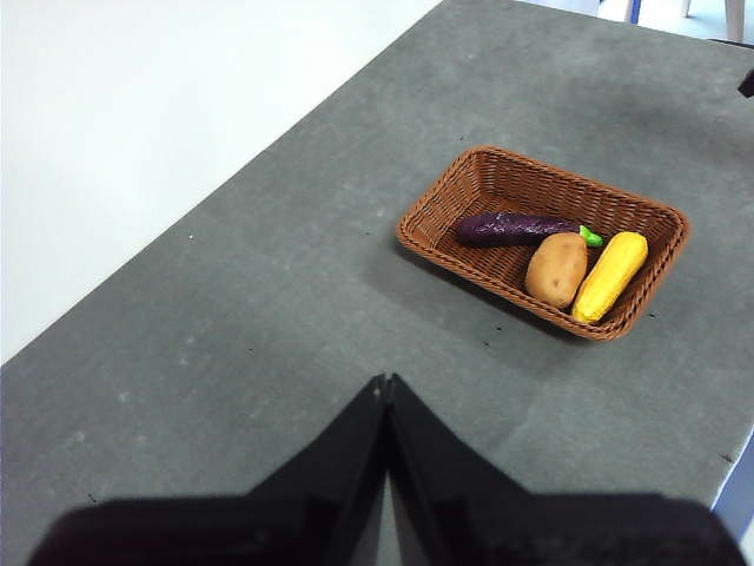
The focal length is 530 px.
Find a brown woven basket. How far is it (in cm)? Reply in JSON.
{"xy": [471, 189], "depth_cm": 72.5}
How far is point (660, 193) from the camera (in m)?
0.69
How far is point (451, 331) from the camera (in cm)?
62.8
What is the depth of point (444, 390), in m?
0.59
